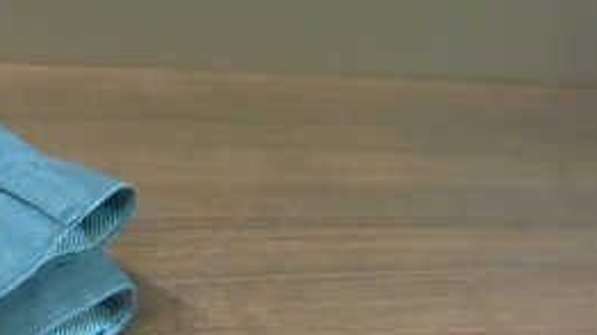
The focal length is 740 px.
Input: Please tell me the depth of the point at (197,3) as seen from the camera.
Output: 603mm
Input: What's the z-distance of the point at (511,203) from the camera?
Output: 537mm
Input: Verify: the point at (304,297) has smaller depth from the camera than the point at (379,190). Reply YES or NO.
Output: YES
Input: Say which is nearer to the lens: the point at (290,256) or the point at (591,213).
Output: The point at (290,256)
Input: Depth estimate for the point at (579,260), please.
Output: 490mm
